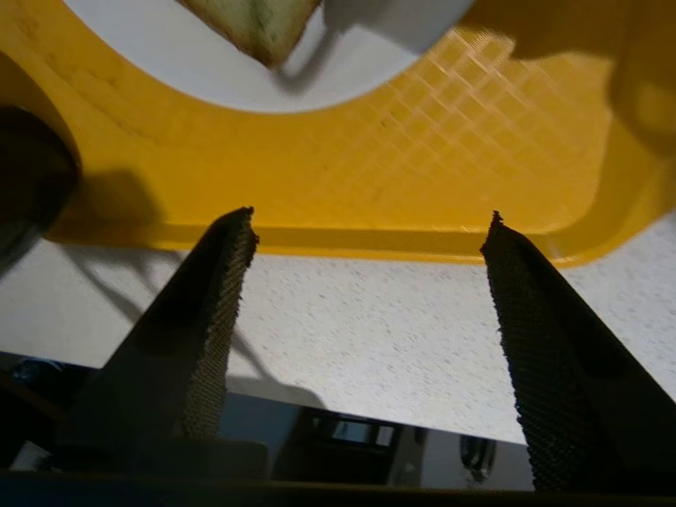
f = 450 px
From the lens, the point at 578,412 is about 77 millimetres away.
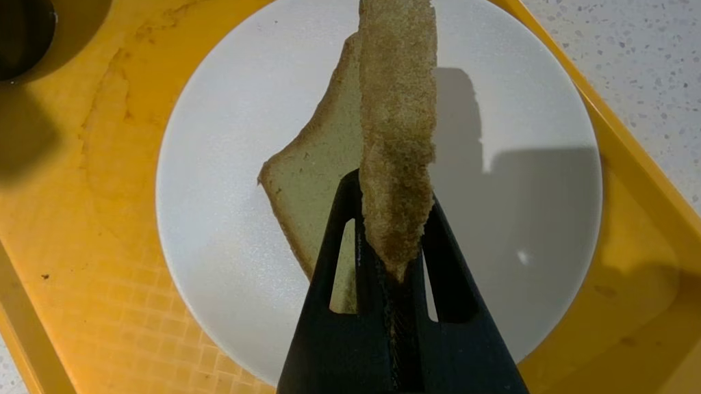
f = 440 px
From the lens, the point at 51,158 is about 228 millimetres away.
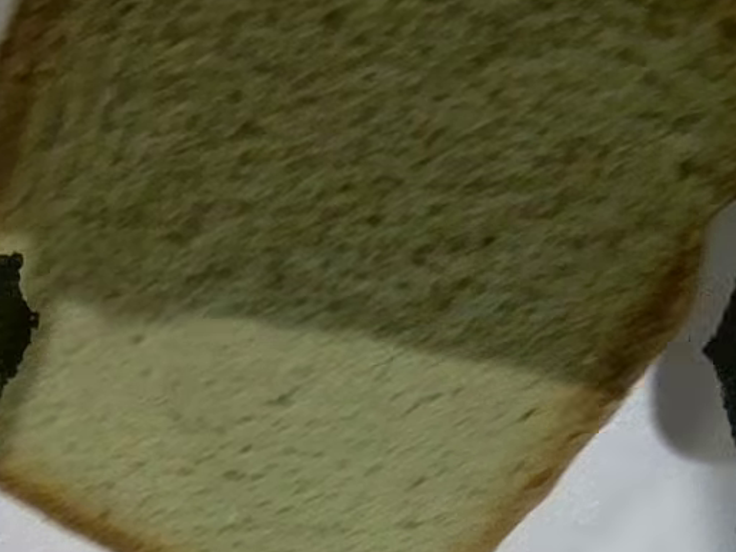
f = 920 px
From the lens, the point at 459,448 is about 147 millimetres away.
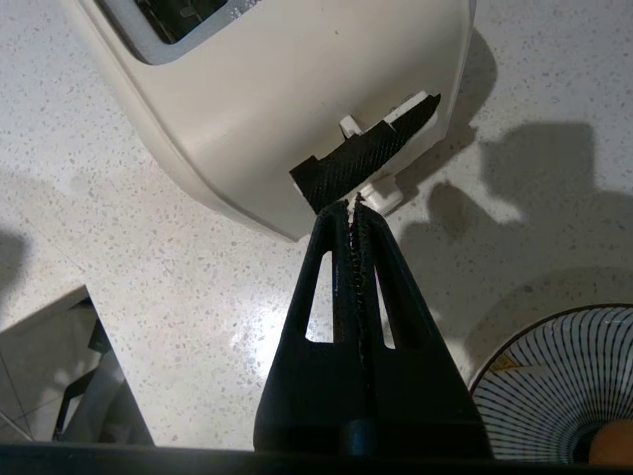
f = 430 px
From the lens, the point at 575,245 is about 275 millimetres away.
